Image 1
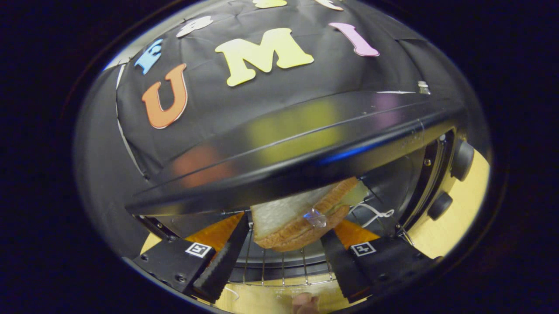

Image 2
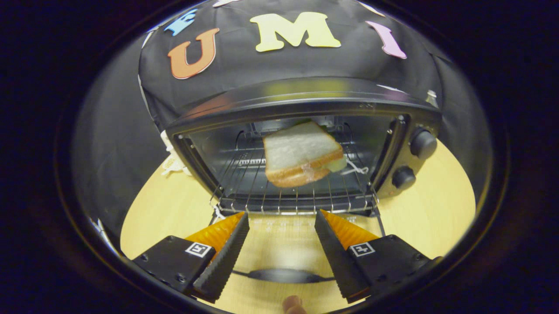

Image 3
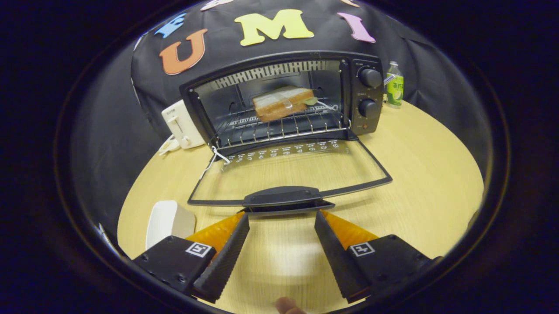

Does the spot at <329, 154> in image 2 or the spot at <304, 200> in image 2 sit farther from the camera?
The spot at <304, 200> in image 2

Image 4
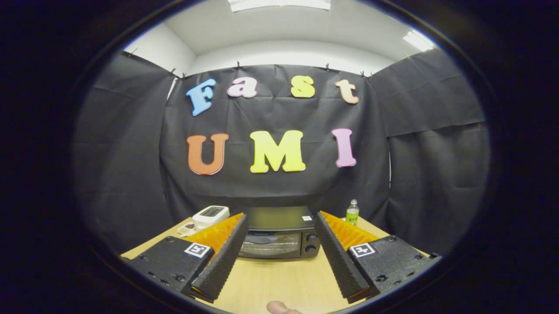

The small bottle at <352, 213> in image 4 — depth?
About 54.5 cm

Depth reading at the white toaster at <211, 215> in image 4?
About 53.8 cm

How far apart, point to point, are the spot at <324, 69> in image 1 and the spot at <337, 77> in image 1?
About 5.8 cm

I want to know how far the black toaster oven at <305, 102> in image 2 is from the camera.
About 9.9 cm

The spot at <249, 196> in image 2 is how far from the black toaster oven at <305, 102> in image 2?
About 17.3 cm

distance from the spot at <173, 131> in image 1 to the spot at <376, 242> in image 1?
About 70.1 cm

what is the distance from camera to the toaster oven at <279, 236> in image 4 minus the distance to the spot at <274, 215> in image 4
About -11.6 cm

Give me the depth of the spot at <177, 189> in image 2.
About 31.3 cm

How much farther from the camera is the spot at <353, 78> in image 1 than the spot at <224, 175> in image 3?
16.1 cm

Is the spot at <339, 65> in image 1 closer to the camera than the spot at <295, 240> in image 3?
No

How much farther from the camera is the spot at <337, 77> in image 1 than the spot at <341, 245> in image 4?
33.4 cm

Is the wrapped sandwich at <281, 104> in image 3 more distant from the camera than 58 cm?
No

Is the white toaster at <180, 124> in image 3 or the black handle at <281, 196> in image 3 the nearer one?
The black handle

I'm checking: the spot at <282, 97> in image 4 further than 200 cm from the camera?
No

